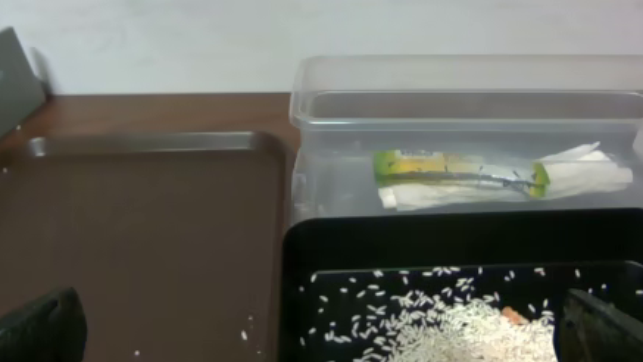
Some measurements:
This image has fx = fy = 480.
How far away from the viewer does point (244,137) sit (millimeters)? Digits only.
483

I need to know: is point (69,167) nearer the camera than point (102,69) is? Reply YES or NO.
YES

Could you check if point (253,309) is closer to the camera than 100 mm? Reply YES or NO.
NO

